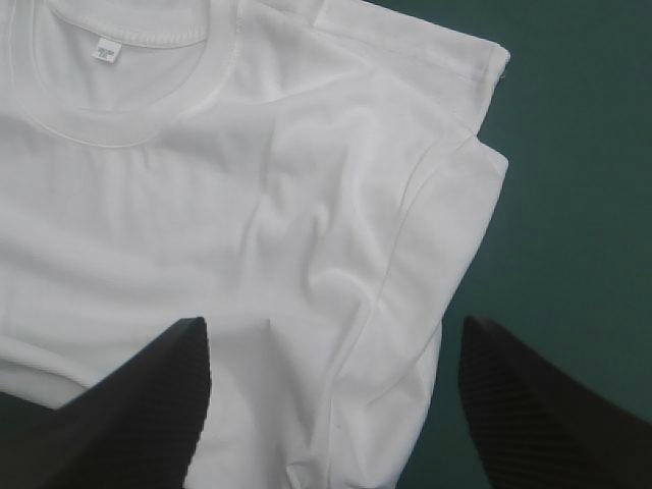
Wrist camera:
**Question:** Find the distance between the point at (555, 65) and the camera.
**Answer:** 0.304 meters

**Question:** Estimate how far the point at (621, 88) lies from the point at (109, 283) in the physical scene.
**Answer:** 0.333 meters

**Question:** The point at (316, 339) is less than 0.7 meters from camera, true?
**Answer:** Yes

**Question:** I need to know if the point at (241, 42) is closer than 0.7 meters to the camera.
**Answer:** Yes

**Question:** distance camera the point at (109, 283)
**Answer:** 0.323 meters

**Question:** How far is the point at (621, 88) from me, looking through this camera?
**Answer:** 0.296 meters

**Question:** nearer the camera? the point at (538, 239) or the point at (314, 462)
**Answer:** The point at (314, 462)

